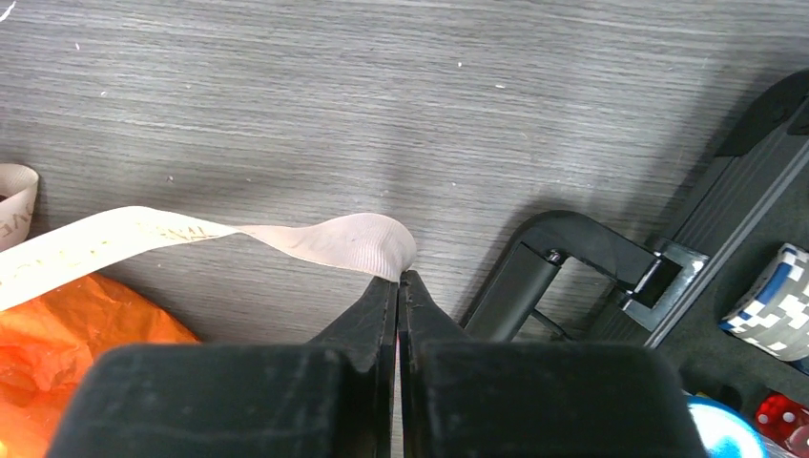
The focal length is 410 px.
Operator: If the left and right halves of the photo were swapped, would the part of the orange paper located at (91, 317) end up in the right half?
Robot: yes
Operator: Which gripper side, right or left, should face the limp cream ribbon located at (37, 266) for a sideways push, as the camera sees it?
Robot: left
